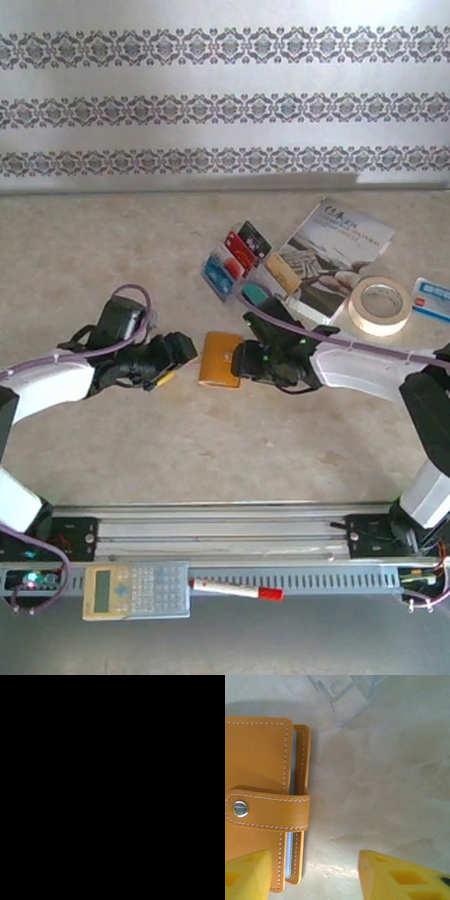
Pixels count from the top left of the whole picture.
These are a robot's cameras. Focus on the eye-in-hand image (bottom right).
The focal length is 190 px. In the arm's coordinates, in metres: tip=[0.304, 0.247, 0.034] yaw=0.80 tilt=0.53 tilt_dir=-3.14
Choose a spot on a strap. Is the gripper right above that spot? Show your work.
Strap: pixel (267, 811)
Spot straight below the gripper: (330, 842)
Gap right in the picture ≈ -0.029 m
Gap up in the picture ≈ 0.022 m
Picture right, in the arm's axes = (cos(yaw), sin(yaw)) = (cos(0.80), sin(0.80)) = (0.697, 0.717)
Picture up, in the arm's axes = (-sin(yaw), cos(yaw)) = (-0.717, 0.697)
Move = gap right × picture right + gap up × picture up = -0.029 × (0.697, 0.717) + 0.022 × (-0.717, 0.697) = (-0.036, -0.005) m
Target = tip + move = (0.304, 0.247) + (-0.036, -0.005) = (0.268, 0.242) m
Distance to move = √((-0.036)² + (-0.005)²) = 0.036 m
Lined up (within 0.02 m)? 0.036 ≥ 0.02, so no
